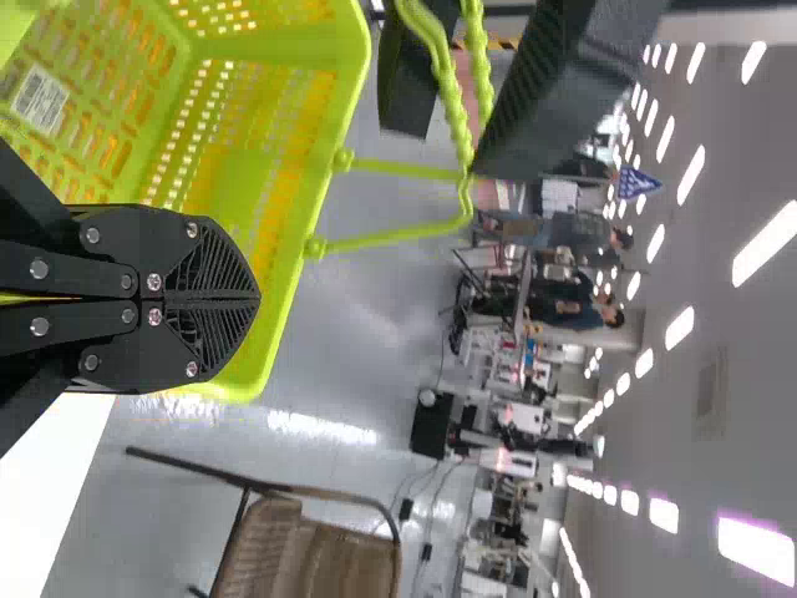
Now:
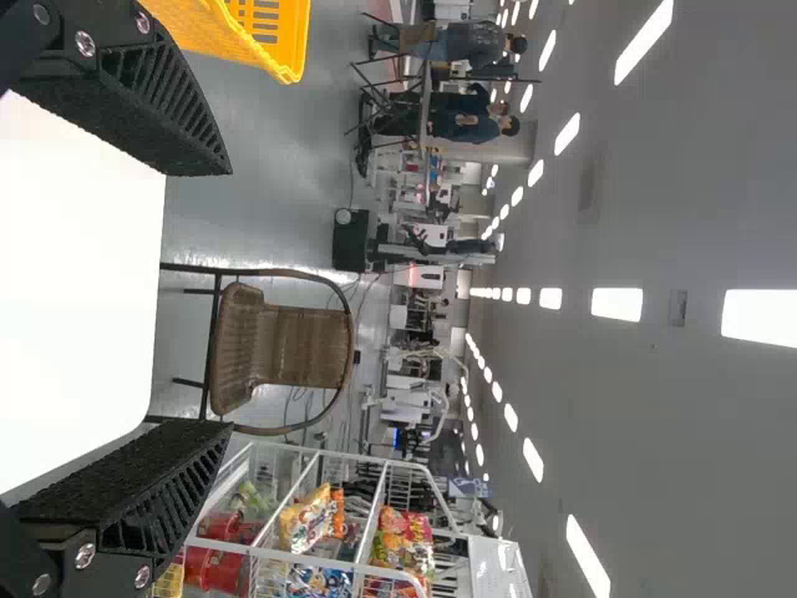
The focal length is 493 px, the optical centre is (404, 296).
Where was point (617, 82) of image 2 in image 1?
[736, 284]
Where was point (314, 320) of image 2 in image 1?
[355, 547]
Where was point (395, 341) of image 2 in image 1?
[476, 532]
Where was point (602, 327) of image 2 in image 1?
[738, 578]
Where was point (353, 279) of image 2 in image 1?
[429, 466]
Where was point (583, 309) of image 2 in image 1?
[708, 542]
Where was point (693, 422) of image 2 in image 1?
out of view
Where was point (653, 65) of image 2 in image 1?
[780, 269]
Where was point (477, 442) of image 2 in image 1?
out of view
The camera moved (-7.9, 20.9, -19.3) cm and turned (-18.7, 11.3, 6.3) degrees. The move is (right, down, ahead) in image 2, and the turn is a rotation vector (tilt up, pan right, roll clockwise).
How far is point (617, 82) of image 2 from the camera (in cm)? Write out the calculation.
Match in image 1: (736, 284)
Lens distortion: small
With the camera's turn undone = (736, 284) rotated by (18.7, -11.3, -6.3) degrees = (615, 95)
Parallax in y = 95 − 82 = 13 px
Pixels from centre = 95 − 296 = -201 px
Depth = (focal length × move down − pixels from centre × move ahead) / parallax = (493 × 20.9 − (-201) × (-19.3)) / 13 = (10303.7 − 3879.3) / 13 = 6424.4 / 13 = 494.2 cm
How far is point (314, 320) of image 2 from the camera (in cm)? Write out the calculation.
Match in image 1: (355, 547)
Lens distortion: small
With the camera's turn undone = (355, 547) rotated by (18.7, -11.3, -6.3) degrees = (281, 381)
Parallax in y = 381 − 320 = 61 px
Pixels from centre = 381 − 296 = 85 px
Depth = (focal length × move down − pixels from centre × move ahead) / parallax = (493 × 20.9 − 85 × (-19.3)) / 61 = (10303.7 − (-1640.5)) / 61 = 11944.2 / 61 = 195.8 cm
